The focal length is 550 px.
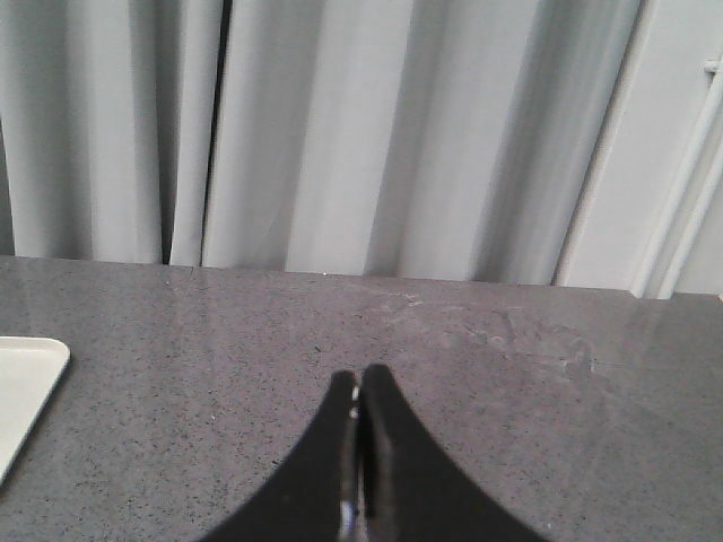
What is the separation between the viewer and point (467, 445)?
533mm

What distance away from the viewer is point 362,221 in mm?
789

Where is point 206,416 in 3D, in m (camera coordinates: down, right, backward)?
(0.149, -0.143, -0.525)

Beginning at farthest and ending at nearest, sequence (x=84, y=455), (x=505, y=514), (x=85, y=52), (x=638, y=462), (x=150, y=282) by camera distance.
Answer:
(x=150, y=282), (x=85, y=52), (x=638, y=462), (x=84, y=455), (x=505, y=514)

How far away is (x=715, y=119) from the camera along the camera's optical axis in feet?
2.479

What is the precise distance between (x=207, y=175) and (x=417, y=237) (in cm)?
31.9

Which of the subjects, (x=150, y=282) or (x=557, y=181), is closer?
(x=150, y=282)

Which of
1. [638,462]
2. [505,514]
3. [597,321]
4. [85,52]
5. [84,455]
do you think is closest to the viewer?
[505,514]

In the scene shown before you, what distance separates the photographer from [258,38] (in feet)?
2.181

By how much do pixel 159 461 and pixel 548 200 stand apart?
0.625m

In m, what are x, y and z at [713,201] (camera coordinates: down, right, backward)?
(-0.083, 0.521, -0.823)

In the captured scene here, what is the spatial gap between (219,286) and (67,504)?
0.355 metres

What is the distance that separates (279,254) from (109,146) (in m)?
0.271

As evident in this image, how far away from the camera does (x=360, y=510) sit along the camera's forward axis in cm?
8.6

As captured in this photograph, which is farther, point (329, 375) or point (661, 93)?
point (661, 93)

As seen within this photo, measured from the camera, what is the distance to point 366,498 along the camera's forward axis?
3.58 inches

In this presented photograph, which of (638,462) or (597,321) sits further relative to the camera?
(597,321)

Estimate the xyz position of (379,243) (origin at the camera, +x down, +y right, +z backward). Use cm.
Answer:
(-2.2, 3.1, -81.5)

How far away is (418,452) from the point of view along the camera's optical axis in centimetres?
8.0

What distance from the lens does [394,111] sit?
0.718 meters

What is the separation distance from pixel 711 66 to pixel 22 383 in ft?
2.913

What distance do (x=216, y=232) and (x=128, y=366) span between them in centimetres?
24.3

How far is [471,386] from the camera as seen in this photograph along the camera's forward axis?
61.6cm
